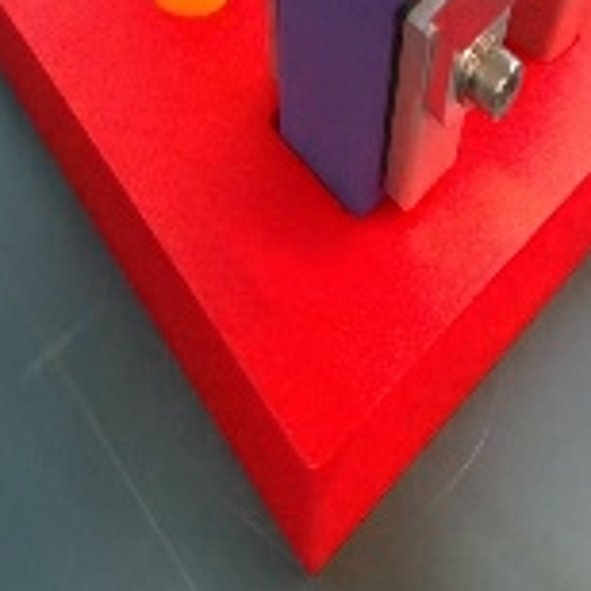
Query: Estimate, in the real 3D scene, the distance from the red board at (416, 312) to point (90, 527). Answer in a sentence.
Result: The segment joining the red board at (416, 312) and point (90, 527) has a length of 95 mm.
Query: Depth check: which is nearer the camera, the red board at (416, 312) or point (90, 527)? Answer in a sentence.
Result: From the camera's viewpoint, the closer of the red board at (416, 312) and point (90, 527) is the red board at (416, 312).
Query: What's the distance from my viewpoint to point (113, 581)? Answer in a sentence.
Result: Relative to the camera, point (113, 581) sits at a depth of 157 mm.
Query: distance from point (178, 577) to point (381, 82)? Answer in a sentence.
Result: Measured point to point, point (178, 577) and point (381, 82) are 104 mm apart.
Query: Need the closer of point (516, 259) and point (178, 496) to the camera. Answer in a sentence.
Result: Comparing point (516, 259) with point (178, 496), the nearer to the camera is point (516, 259).
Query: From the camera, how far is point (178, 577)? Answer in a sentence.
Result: The distance from the camera to point (178, 577) comes out to 157 mm.
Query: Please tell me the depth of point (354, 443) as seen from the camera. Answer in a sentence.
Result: Point (354, 443) appears at a camera distance of 126 mm.
